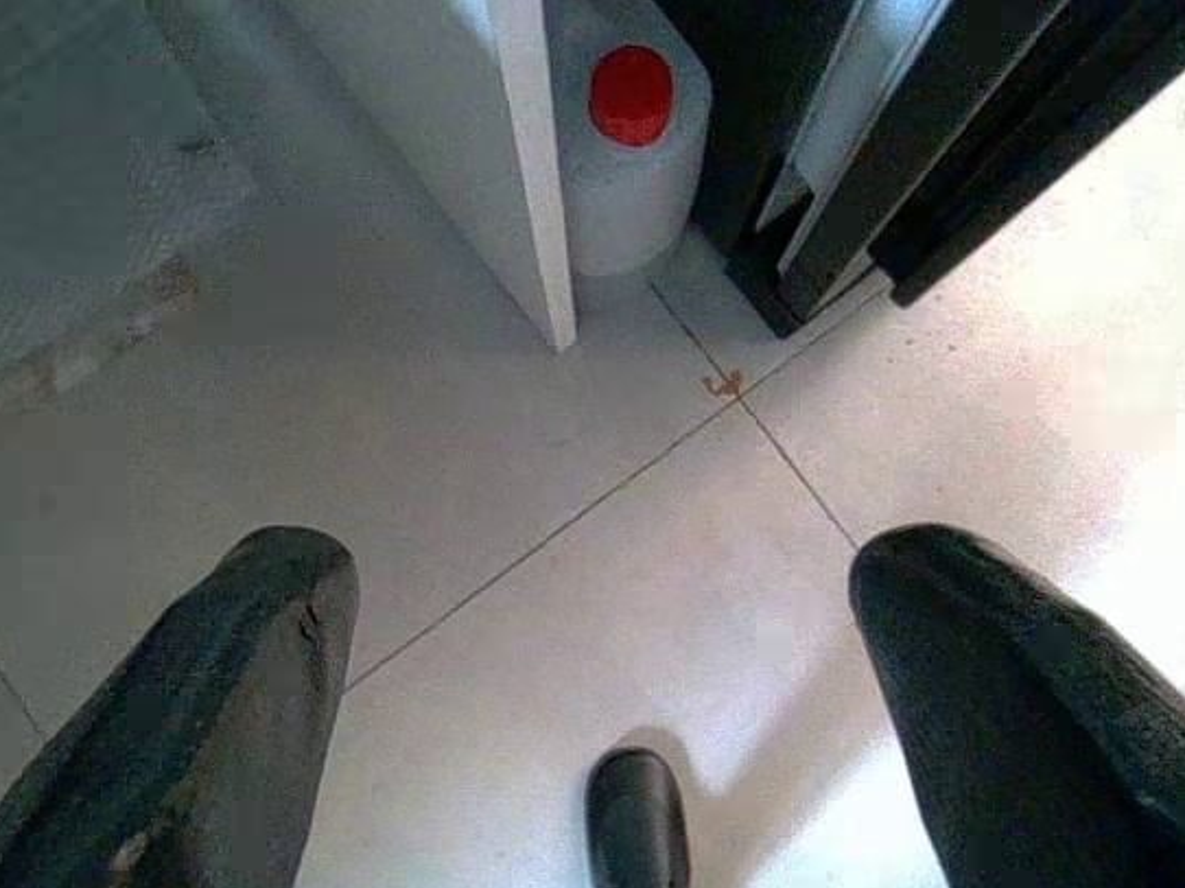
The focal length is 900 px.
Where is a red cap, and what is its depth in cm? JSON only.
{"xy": [630, 84], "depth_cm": 44.6}
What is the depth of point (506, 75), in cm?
29.9
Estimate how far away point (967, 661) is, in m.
0.080
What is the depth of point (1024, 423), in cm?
65.9
